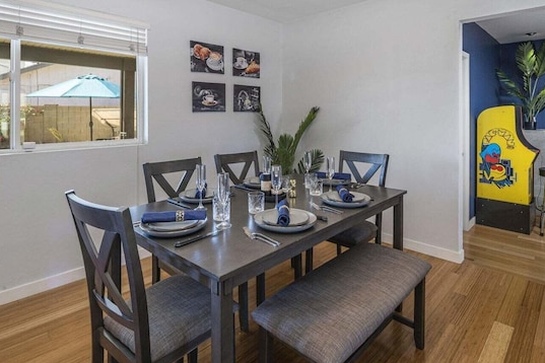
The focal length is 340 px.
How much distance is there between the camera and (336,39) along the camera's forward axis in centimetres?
376

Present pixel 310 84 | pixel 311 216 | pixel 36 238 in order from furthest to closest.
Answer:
pixel 310 84
pixel 36 238
pixel 311 216

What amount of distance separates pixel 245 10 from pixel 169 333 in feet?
11.3

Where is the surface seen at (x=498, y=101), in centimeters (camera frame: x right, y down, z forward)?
(328, -116, 491)

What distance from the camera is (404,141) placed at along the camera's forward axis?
3.36 metres

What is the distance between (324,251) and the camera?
11.0ft

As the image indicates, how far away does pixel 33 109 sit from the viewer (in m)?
2.54

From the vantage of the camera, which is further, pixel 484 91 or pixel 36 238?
pixel 484 91

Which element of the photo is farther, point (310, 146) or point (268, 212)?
point (310, 146)

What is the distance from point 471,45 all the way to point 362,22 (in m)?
1.30

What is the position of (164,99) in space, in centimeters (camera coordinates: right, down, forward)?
(-100, -76, 314)

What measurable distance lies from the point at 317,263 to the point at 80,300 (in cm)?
191

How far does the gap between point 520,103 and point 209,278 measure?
17.5 feet

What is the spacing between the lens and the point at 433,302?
2.45 metres

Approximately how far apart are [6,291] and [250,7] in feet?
11.0

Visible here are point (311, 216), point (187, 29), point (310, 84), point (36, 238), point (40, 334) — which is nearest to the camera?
point (311, 216)

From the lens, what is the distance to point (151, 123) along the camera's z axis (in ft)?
10.1

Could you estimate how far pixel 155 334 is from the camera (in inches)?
51.3

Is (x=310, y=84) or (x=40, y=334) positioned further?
(x=310, y=84)

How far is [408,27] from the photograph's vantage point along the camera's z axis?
3212mm

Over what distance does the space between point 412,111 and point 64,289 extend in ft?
11.1

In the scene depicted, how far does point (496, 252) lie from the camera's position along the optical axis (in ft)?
11.0

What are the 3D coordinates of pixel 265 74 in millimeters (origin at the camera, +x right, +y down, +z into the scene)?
(-88, -1311, 4127)
